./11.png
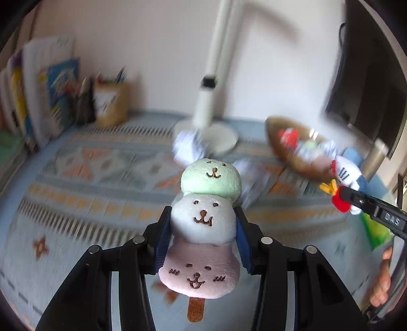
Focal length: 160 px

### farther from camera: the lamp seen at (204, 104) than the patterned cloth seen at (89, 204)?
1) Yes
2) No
1

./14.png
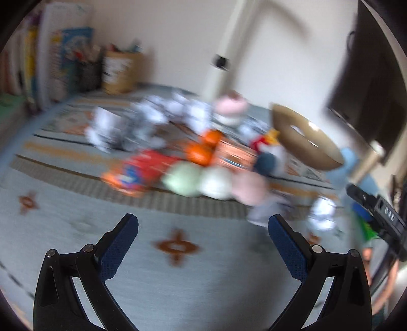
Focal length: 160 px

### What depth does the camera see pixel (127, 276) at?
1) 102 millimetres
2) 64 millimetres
1

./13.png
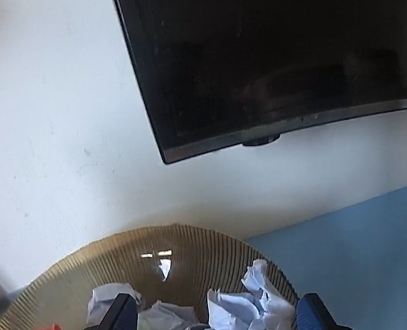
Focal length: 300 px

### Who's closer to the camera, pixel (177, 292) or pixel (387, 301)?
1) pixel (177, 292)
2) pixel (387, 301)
2

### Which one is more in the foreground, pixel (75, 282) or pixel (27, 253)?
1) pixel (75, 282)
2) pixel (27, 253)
1

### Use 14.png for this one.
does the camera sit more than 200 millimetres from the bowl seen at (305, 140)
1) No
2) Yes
2

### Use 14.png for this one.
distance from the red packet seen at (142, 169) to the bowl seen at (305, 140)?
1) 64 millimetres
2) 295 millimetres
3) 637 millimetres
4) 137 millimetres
2

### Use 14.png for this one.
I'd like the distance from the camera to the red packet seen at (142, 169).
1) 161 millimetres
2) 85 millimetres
1

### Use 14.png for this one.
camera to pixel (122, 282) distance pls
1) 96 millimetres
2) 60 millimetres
1

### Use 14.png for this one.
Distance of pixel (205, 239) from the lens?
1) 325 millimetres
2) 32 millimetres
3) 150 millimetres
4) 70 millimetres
3

